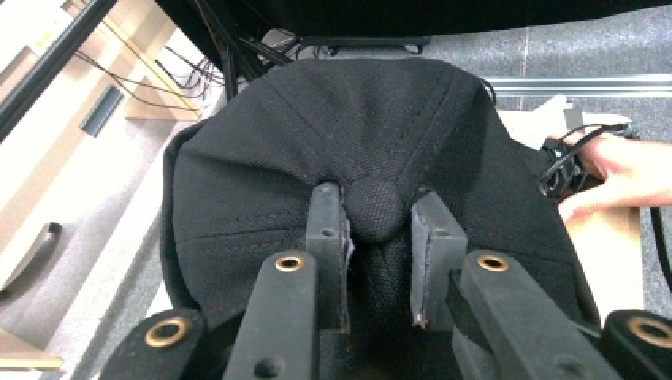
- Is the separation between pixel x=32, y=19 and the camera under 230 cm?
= yes
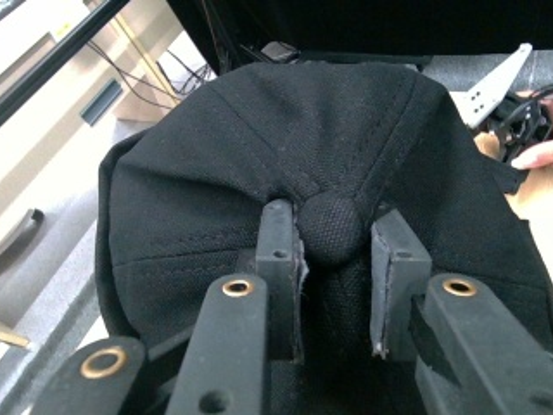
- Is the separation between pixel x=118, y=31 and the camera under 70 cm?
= no
